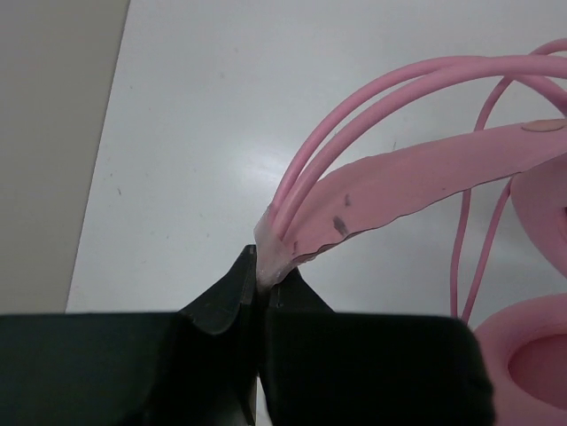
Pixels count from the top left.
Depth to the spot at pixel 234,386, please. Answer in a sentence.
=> The camera sees the spot at pixel 234,386 at a depth of 2.6 in.
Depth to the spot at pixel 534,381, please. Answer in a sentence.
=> The camera sees the spot at pixel 534,381 at a depth of 6.7 in.
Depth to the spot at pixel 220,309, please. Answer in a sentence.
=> The camera sees the spot at pixel 220,309 at a depth of 3.2 in.
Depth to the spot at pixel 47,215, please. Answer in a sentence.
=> The camera sees the spot at pixel 47,215 at a depth of 16.8 in.
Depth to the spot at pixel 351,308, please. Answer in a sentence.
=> The camera sees the spot at pixel 351,308 at a depth of 15.0 in.
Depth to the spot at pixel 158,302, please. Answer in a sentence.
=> The camera sees the spot at pixel 158,302 at a depth of 17.8 in.
